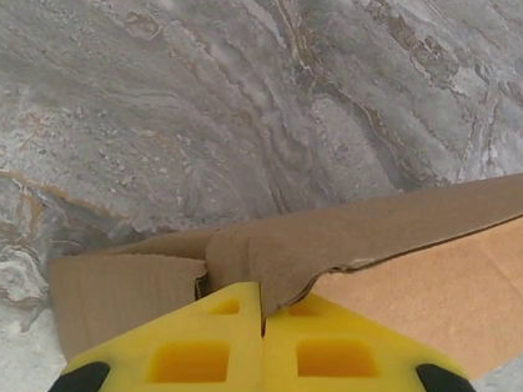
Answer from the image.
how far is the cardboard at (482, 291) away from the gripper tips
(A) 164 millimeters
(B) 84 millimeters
(B) 84 millimeters
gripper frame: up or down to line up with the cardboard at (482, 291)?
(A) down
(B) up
(A) down
